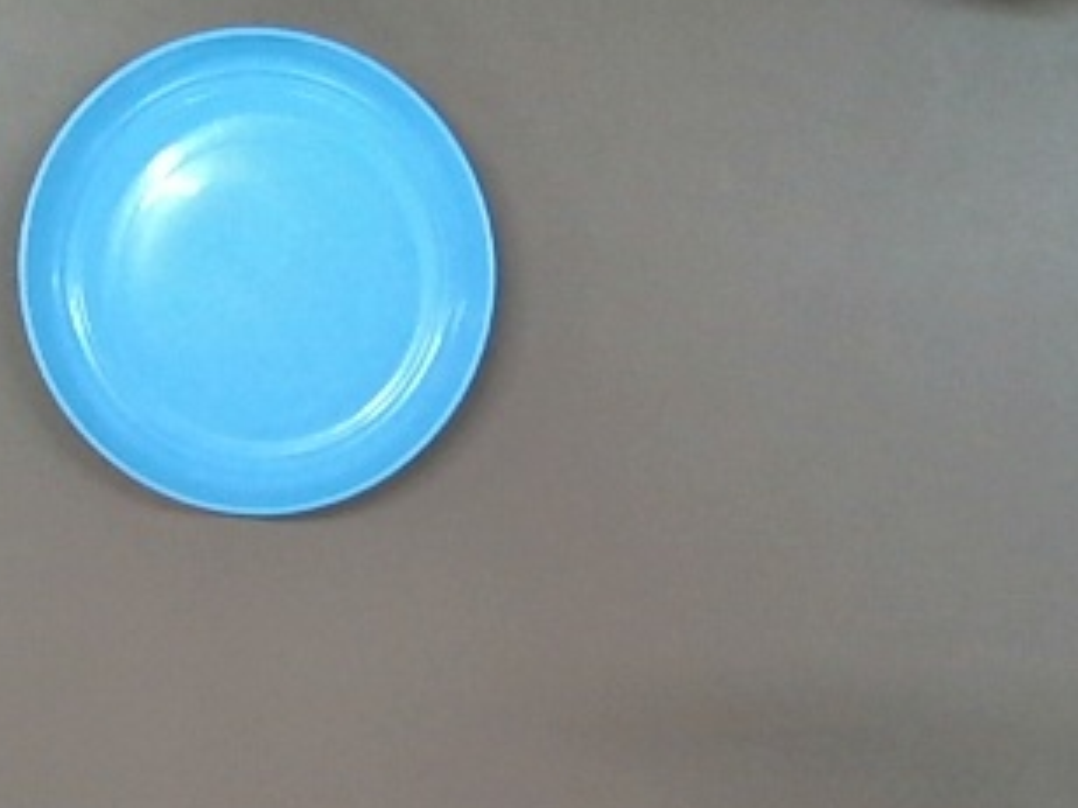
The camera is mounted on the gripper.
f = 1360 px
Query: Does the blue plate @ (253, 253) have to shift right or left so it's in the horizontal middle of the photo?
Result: right
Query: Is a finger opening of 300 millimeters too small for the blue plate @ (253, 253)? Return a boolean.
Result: false
